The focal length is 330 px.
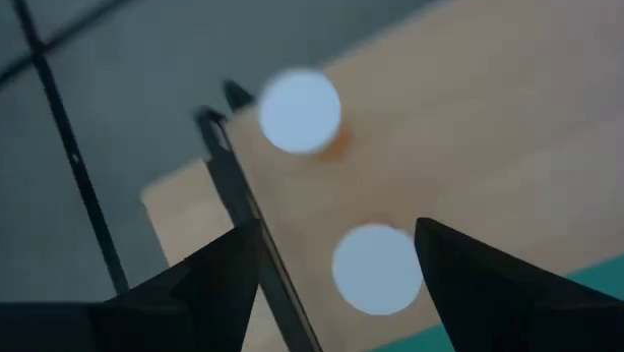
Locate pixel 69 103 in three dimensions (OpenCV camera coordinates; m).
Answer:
(-1.154, -0.346, 1.545)

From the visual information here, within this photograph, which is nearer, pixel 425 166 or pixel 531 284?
pixel 531 284

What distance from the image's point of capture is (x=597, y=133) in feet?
0.666

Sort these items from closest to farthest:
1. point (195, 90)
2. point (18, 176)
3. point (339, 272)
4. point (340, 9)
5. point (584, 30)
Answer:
point (339, 272) → point (584, 30) → point (340, 9) → point (195, 90) → point (18, 176)

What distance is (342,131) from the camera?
239 millimetres

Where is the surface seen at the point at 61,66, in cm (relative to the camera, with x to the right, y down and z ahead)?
(-120.8, -52.7, 156.4)

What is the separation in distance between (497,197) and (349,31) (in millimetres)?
1162

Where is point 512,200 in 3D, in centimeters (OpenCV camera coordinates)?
(12.9, 1.6, 21.1)

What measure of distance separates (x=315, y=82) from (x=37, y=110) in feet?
6.553

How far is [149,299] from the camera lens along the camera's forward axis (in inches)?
2.28

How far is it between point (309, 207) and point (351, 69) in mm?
104

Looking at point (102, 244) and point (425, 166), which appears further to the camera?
point (102, 244)

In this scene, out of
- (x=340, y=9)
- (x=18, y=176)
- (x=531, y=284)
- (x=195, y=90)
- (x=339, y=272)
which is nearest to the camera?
(x=531, y=284)

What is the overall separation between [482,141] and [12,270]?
2.179 metres

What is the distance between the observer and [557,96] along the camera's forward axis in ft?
0.684

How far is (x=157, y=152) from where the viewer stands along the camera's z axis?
1.409m

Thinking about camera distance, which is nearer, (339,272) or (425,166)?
(339,272)

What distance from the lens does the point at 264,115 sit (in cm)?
18.1

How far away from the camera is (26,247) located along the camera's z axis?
1594mm

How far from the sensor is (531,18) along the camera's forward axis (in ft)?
0.699

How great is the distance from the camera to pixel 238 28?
1.348m

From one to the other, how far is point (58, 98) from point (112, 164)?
1.543ft

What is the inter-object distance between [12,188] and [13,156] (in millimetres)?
164
